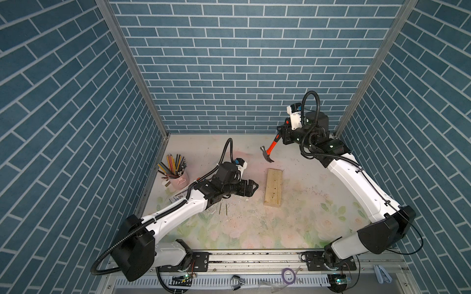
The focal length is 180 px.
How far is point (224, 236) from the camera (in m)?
0.825
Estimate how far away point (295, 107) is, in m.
0.630
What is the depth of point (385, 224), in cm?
40.2
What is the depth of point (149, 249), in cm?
40.6
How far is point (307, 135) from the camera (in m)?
0.573
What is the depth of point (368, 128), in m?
0.969
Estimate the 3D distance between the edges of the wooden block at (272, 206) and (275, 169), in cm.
20.7
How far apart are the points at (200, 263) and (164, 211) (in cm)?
40.8
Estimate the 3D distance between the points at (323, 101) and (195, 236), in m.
1.011
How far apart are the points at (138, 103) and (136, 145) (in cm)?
23.4
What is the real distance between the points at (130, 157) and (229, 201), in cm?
53.9
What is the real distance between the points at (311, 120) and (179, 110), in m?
0.856
